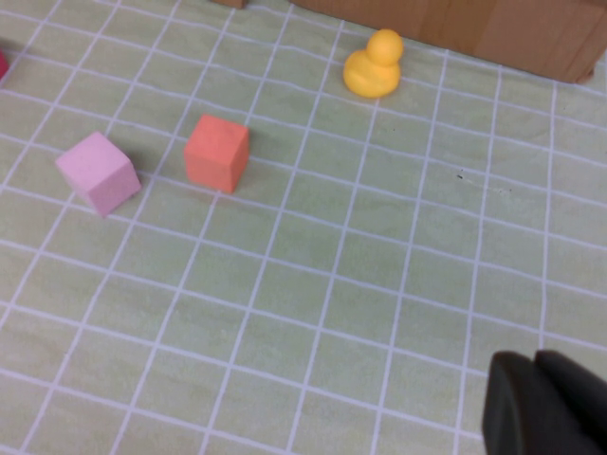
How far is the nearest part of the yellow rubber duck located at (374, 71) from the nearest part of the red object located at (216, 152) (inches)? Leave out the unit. 4
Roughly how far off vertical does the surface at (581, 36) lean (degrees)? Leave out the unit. 5
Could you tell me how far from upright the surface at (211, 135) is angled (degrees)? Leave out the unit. 88
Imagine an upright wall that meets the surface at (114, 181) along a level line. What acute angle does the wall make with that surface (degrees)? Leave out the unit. 3
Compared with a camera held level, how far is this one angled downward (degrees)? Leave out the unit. 59
